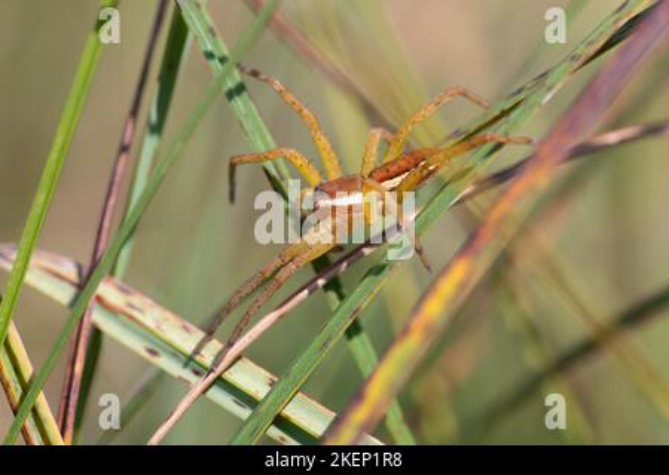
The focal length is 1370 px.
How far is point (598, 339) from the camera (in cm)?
14.7
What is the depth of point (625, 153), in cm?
17.4
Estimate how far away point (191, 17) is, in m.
0.130
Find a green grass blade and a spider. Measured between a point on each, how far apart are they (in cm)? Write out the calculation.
Green grass blade: at (155, 122), depth: about 13.8 cm
Spider: at (354, 184), depth: about 13.9 cm
Offset across the image: about 2.1 cm
Depth offset = 13.9 - 13.8 = 0.1 cm
Straight-line distance = sqrt(offset across the image^2 + depth offset^2) = sqrt(2.1^2 + 0.1^2) = 2.1 cm
